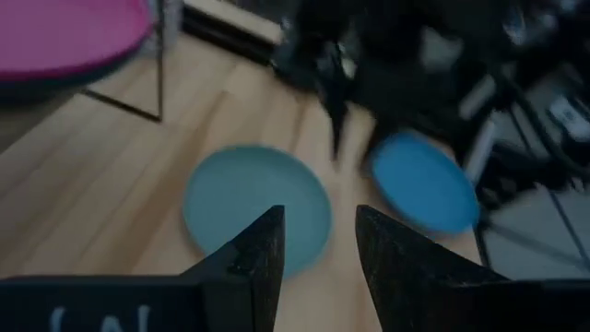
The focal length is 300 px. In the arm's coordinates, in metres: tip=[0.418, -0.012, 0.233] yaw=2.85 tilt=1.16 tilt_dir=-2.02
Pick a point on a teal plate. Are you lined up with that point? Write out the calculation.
Teal plate: pixel (250, 203)
Where the gripper would land if lowered vertically: below the picture
Gap right in the picture ≈ 0.005 m
Gap up in the picture ≈ 0.175 m
Picture right, in the arm's axes = (cos(yaw), sin(yaw)) = (cos(2.85), sin(2.85)) = (-0.958, 0.287)
Picture up, in the arm's axes = (-sin(yaw), cos(yaw)) = (-0.287, -0.958)
Move = gap right * picture right + gap up * picture up = 0.005 * (-0.958, 0.287) + 0.175 * (-0.287, -0.958) = (-0.055, -0.166) m
Target = tip + move = (0.418, -0.012) + (-0.055, -0.166) = (0.363, -0.178) m
Length of the move = sqrt((-0.055)^2 + (-0.166)^2) = 0.175 m
Lined up (within 0.02 m)? 0.175 >= 0.02, so no
